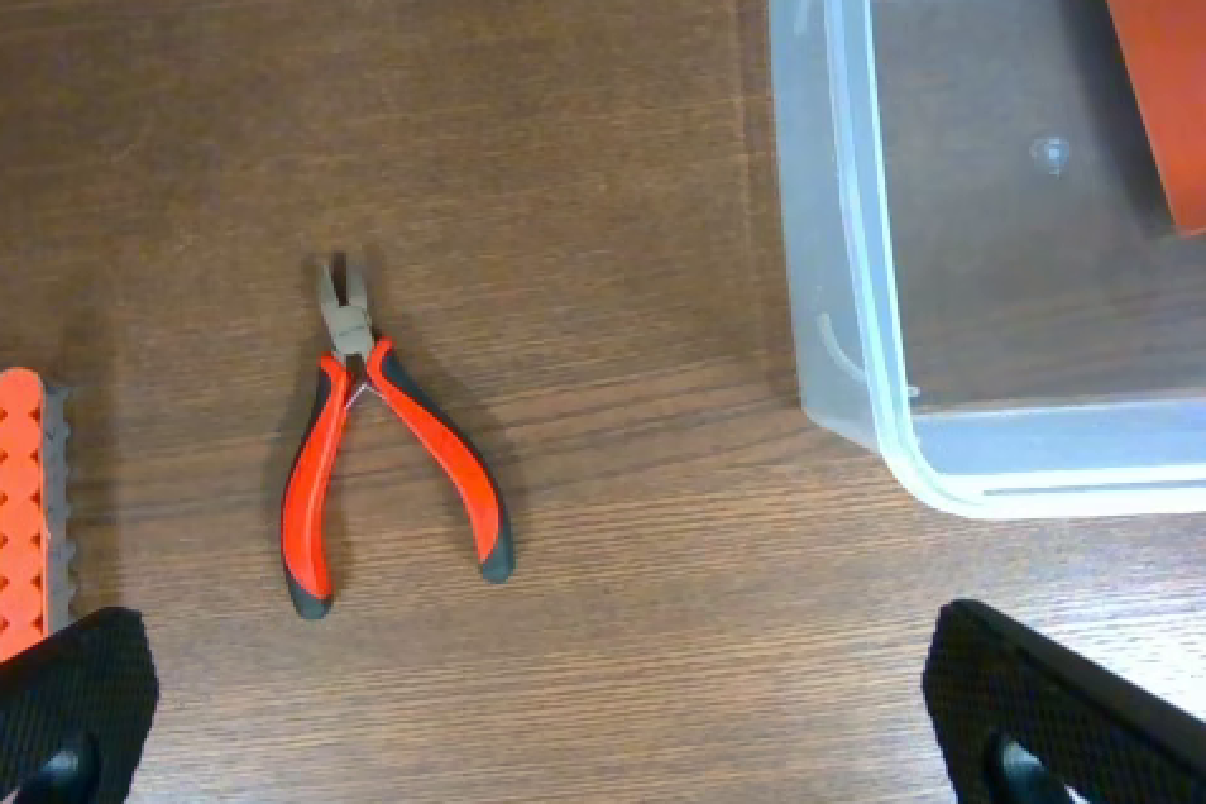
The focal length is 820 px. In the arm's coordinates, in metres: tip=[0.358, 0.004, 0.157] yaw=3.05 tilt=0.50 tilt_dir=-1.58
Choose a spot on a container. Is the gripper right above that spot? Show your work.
Container: pixel (1080, 365)
Where the gripper would land: (564, 486)
Offset right in the image ≈ 0.164 m
Offset up in the image ≈ 0.040 m
Image right, in the arm's axes = (cos(yaw), sin(yaw)) = (cos(3.05), sin(3.05)) = (-0.996, 0.091)
Image up, in the arm's axes = (-sin(yaw), cos(yaw)) = (-0.091, -0.996)
Move = offset right * image right + offset up * image up = 0.164 * (-0.996, 0.091) + 0.040 * (-0.091, -0.996) = (-0.167, -0.025) m
New position = tip + move = (0.358, 0.004) + (-0.167, -0.025) = (0.191, -0.021) m
Length of the move = sqrt((-0.167)^2 + (-0.025)^2) = 0.169 m
Lined up (within 0.02 m)? 0.169 >= 0.02, so no
